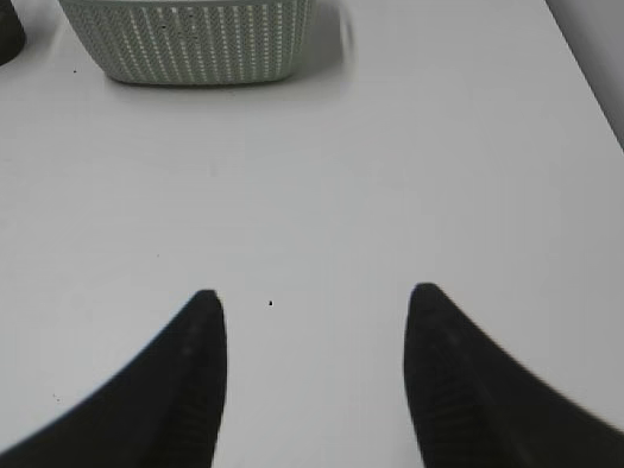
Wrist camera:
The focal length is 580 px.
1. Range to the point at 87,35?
Around 45.0 cm
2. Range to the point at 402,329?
Around 35.9 cm
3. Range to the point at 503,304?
Around 36.8 cm
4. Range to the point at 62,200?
Around 42.5 cm
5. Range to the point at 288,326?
Around 36.2 cm
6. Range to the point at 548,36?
Around 52.7 cm
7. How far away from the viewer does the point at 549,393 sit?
Around 8.2 cm
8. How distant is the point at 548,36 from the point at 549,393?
Around 52.4 cm
